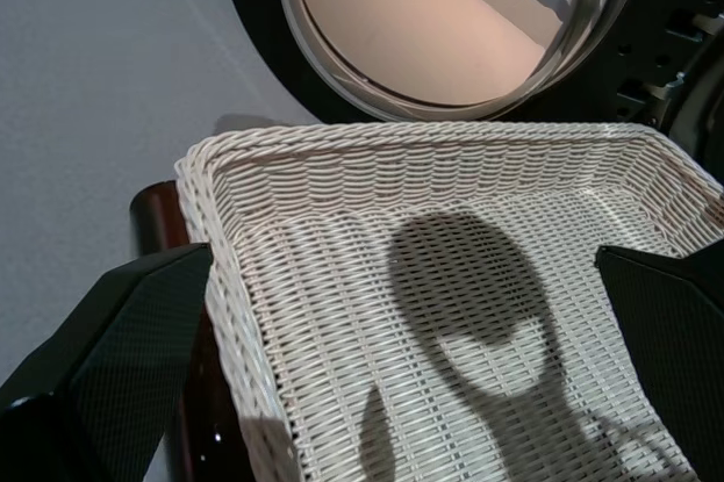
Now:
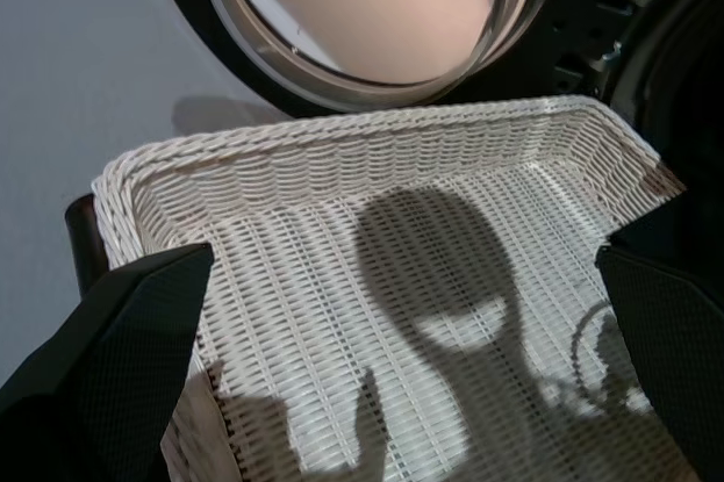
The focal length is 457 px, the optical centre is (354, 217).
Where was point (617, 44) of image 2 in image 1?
[680, 74]
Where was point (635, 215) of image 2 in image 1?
[695, 247]
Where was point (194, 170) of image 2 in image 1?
[269, 162]
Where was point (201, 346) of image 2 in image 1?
[264, 340]
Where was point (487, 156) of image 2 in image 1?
[545, 177]
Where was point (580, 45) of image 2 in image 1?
[644, 72]
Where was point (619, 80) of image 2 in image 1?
[680, 110]
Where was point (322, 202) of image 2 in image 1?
[384, 209]
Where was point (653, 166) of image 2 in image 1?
[716, 197]
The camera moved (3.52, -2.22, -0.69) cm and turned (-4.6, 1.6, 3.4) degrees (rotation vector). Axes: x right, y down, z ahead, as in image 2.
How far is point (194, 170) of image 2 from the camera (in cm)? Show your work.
In image 1: (269, 162)
Lens distortion: small
With the camera's turn undone = (269, 162) rotated by (4.6, -1.6, -3.4) degrees = (250, 130)
Shift in x = 250 − 194 = 56 px
Pixels from centre = 250 − 354 = -104 px
Depth = (focal length × move right − pixels from centre × move ahead) ÷ shift = (457 × 3.52 − (-104) × (-0.69)) ÷ 56 = (1608.64 − 71.76) ÷ 56 = 1536.88 ÷ 56 = 27.4 cm
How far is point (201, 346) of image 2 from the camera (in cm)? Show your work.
In image 1: (264, 340)
Lens distortion: small
With the camera's turn undone = (264, 340) rotated by (4.6, -1.6, -3.4) degrees = (259, 307)
Shift in x = 259 − 201 = 58 px
Pixels from centre = 259 − 354 = -95 px
Depth = (focal length × move right − pixels from centre × move ahead) ÷ shift = (457 × 3.52 − (-95) × (-0.69)) ÷ 58 = (1608.64 − 65.55) ÷ 58 = 1543.09 ÷ 58 = 26.6 cm
